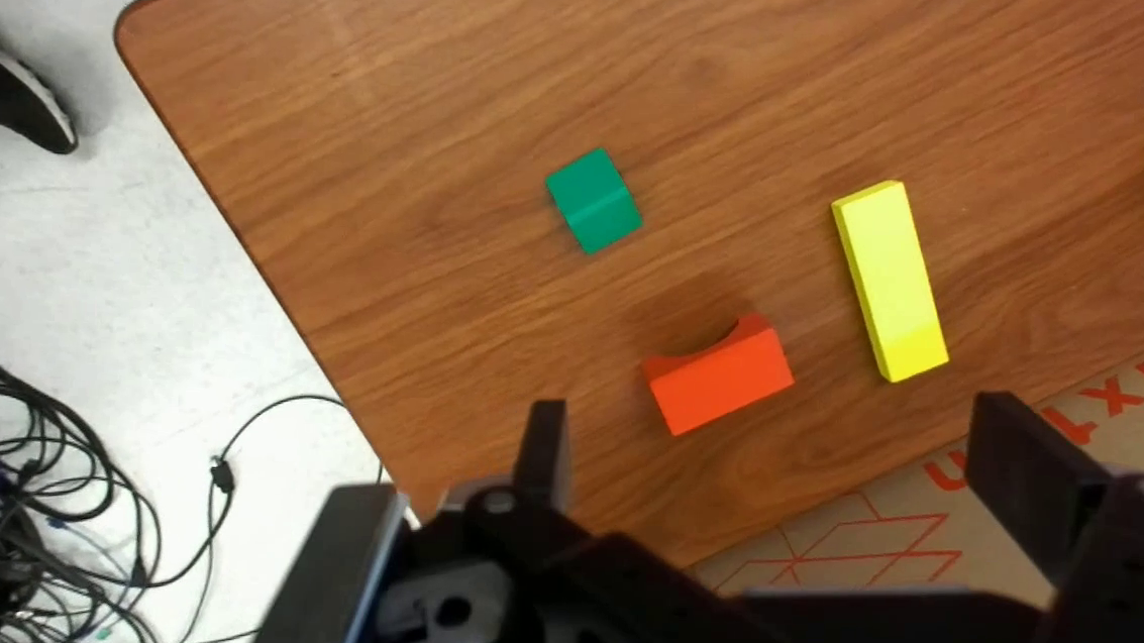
Prompt: Is the width of the yellow bar above 0.67 inches?
(1) No
(2) Yes
Response: 2

Prompt: Report the longest visible dimension of the yellow bar.
(1) 4 inches
(2) 10 inches
(3) 6 inches
(4) 2 inches
Response: 1

